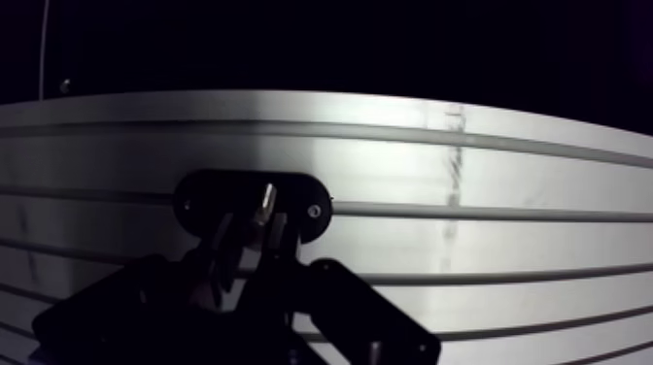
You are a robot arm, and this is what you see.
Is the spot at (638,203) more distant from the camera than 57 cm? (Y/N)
N.
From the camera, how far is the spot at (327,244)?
24.7 cm.
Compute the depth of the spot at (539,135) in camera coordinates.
23.2 cm.
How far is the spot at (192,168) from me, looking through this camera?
23.7 cm.
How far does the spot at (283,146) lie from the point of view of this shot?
23.4 cm.
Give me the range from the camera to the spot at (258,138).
23.3 cm.
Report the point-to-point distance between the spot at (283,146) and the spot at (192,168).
6.3 cm.
